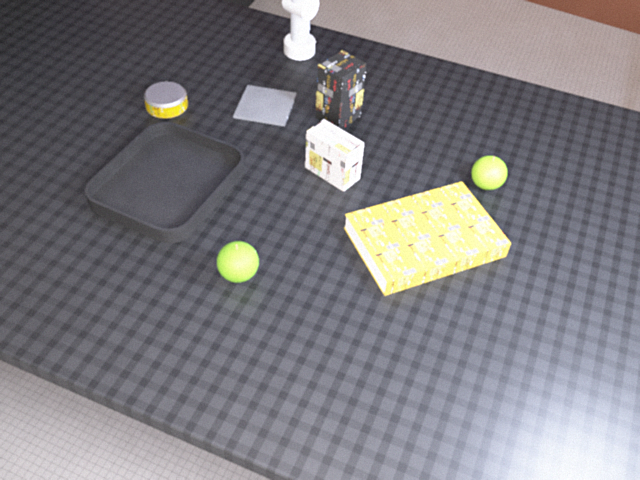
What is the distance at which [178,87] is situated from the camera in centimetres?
140.3

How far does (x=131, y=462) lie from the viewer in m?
1.84

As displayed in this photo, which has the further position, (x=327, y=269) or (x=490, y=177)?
(x=490, y=177)

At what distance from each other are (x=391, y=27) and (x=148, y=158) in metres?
2.33

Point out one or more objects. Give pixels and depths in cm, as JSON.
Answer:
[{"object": "can", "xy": [165, 100], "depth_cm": 137.2}, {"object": "tray", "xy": [166, 181], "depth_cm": 126.3}]

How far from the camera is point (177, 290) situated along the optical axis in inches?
43.35

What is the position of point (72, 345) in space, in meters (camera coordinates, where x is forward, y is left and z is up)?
(1.025, 0.371, -0.158)

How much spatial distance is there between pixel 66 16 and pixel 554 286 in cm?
126.5

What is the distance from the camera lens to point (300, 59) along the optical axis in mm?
1541

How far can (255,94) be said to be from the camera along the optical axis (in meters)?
1.45

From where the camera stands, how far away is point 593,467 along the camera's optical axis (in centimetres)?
93.1

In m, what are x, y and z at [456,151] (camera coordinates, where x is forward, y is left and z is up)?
(1.360, -0.272, 0.176)

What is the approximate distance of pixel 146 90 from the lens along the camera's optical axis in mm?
1392

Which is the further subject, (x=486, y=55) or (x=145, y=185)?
(x=486, y=55)

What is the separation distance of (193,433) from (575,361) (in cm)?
57.9

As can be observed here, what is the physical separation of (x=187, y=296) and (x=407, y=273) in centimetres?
35.5

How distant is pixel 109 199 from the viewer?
4.023ft

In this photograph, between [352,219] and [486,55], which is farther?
[486,55]
